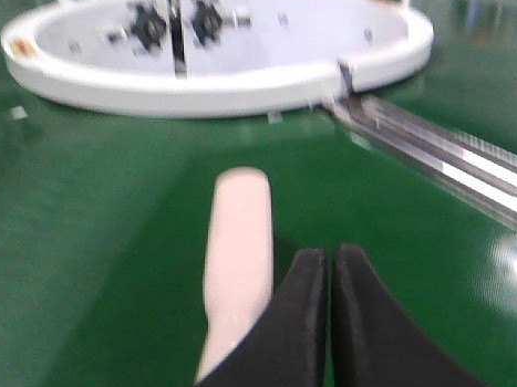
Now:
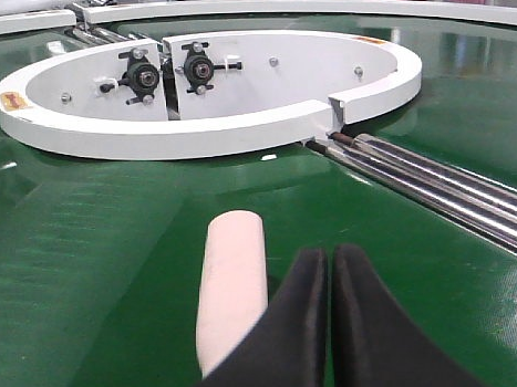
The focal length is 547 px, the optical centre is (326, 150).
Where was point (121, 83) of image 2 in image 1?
[128, 33]
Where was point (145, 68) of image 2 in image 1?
[154, 19]
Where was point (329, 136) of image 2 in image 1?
[336, 102]
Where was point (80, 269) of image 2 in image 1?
[90, 218]
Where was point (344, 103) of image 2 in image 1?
[353, 70]
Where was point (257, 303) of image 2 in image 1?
[262, 264]
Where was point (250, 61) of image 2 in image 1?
[259, 18]
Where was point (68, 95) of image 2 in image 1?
[76, 43]
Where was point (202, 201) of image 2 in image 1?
[208, 158]
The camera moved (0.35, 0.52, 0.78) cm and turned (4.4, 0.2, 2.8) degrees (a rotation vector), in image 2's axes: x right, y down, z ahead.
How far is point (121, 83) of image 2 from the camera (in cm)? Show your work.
Same point in image 1: (128, 33)
Lens distortion: small
Without the rotation = (128, 33) rotated by (-4.4, -0.2, -2.8) degrees = (124, 86)
Parallax in x = 124 − 121 = 3 px, too small to triangulate
Depth ≈ 100.6 cm
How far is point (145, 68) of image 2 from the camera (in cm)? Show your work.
Same point in image 1: (154, 19)
Lens distortion: small
Without the rotation = (154, 19) rotated by (-4.4, -0.2, -2.8) degrees = (149, 71)
Parallax in x = 149 − 145 = 4 px, too small to triangulate
Depth ≈ 102.8 cm
